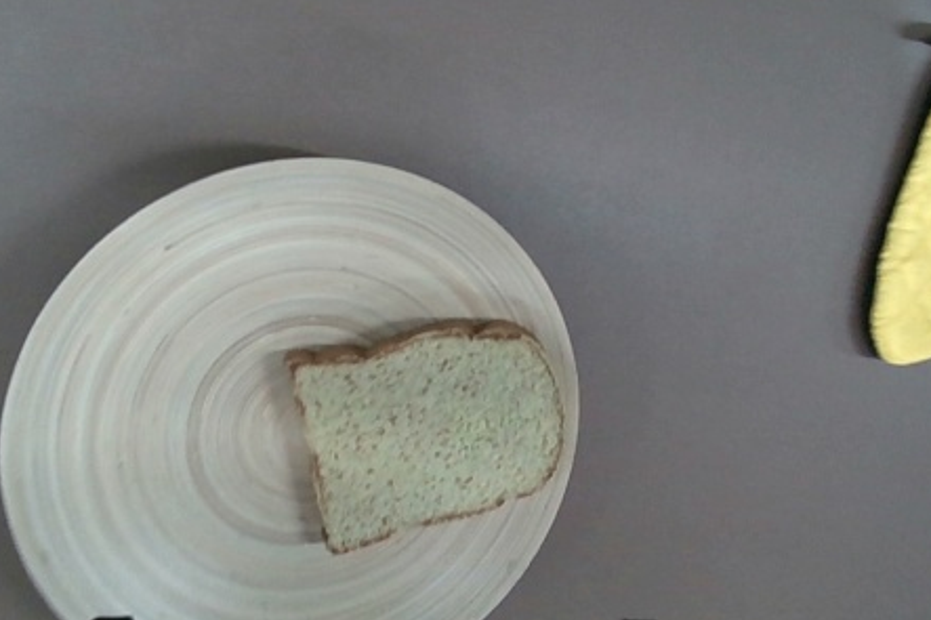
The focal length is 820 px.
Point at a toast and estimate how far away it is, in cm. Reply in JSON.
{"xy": [427, 431], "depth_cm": 44.6}
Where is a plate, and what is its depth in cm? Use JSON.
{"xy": [150, 457], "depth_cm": 41.8}
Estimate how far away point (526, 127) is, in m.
0.458
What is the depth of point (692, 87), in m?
0.488
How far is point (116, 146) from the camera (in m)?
0.387
